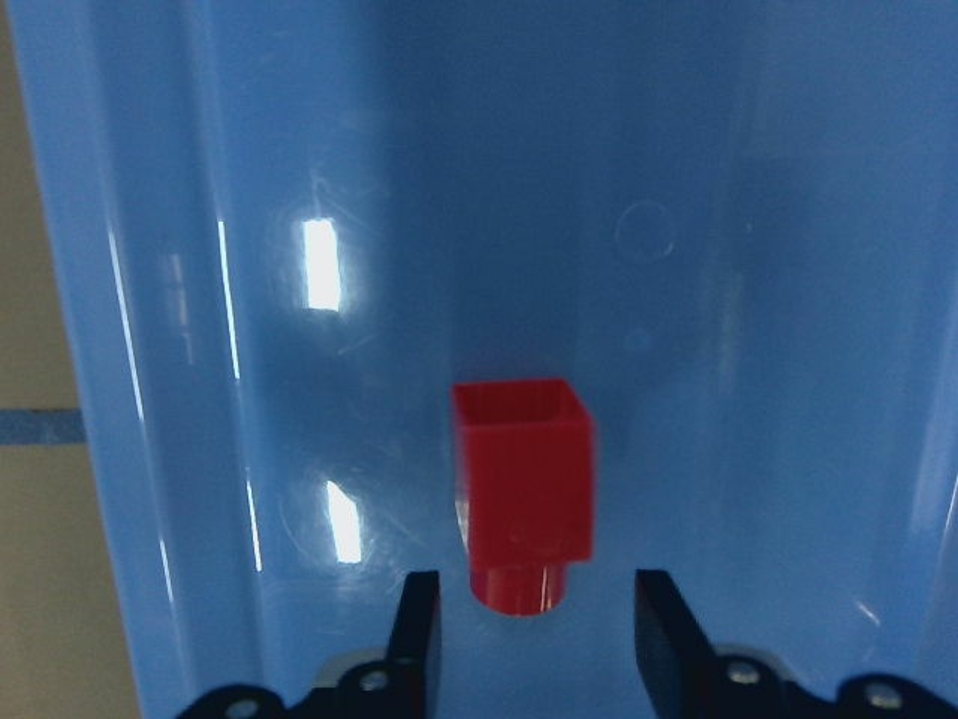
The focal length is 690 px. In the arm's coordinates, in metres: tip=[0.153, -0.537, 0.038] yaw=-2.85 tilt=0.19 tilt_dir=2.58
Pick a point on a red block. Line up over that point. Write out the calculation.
Red block: pixel (520, 495)
Where the gripper would land: (508, 527)
Offset right in the picture ≈ -0.002 m
Offset up in the picture ≈ 0.027 m
Picture right, in the arm's axes = (cos(yaw), sin(yaw)) = (cos(-2.85), sin(-2.85)) = (-0.958, -0.287)
Picture up, in the arm's axes = (-sin(yaw), cos(yaw)) = (0.287, -0.958)
Move = offset right × picture right + offset up × picture up = -0.002 × (-0.958, -0.287) + 0.027 × (0.287, -0.958) = (0.010, -0.025) m
New position = tip + move = (0.153, -0.537) + (0.010, -0.025) = (0.163, -0.562) m
Distance to move = √(0.010² + (-0.025)²) = 0.027 m
Lined up before moving (within 0.02 m)? 0.027 ≥ 0.02, so no
